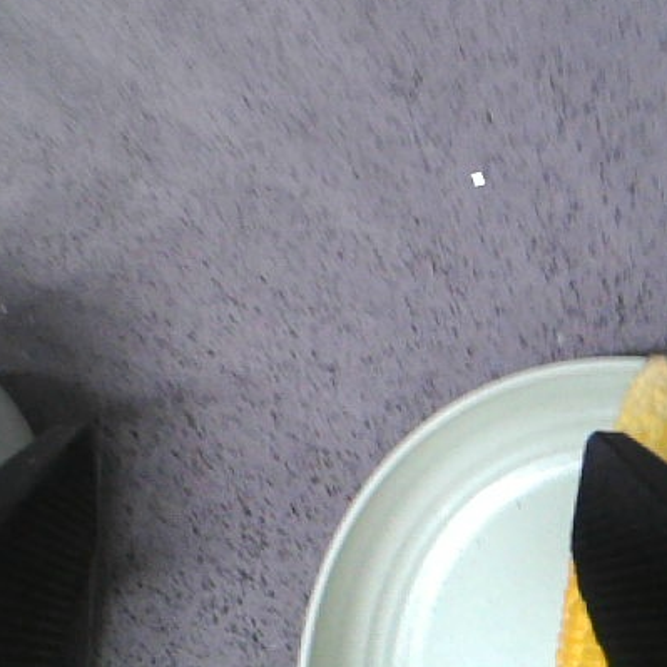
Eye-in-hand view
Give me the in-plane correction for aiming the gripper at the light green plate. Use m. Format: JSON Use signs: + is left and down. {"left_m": -0.032, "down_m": 0.115}
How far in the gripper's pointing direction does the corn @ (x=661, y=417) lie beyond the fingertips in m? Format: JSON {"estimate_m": 0.090}
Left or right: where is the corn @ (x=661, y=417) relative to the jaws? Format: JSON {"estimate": "right"}
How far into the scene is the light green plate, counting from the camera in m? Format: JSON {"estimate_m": 0.268}
